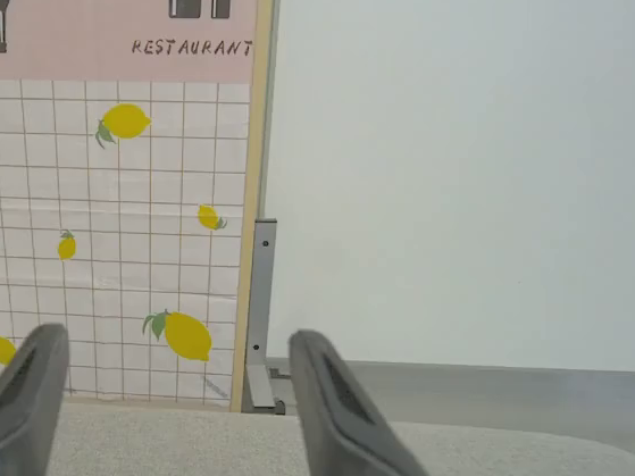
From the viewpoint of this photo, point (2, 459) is 6.5cm away.
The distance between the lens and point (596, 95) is 112.3cm.
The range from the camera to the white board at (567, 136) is 113.2cm.
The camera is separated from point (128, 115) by 82.3cm.
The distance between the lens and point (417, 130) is 108.1cm.
